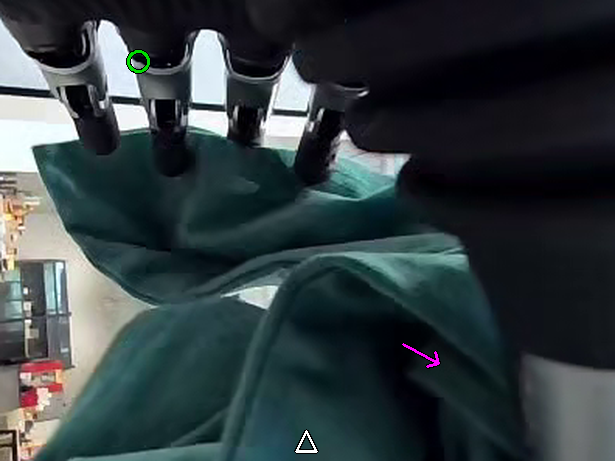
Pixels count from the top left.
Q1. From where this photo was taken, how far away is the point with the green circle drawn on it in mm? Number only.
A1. 125

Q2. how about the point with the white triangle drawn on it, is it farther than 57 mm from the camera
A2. Yes

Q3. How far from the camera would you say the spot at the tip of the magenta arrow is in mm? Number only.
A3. 93

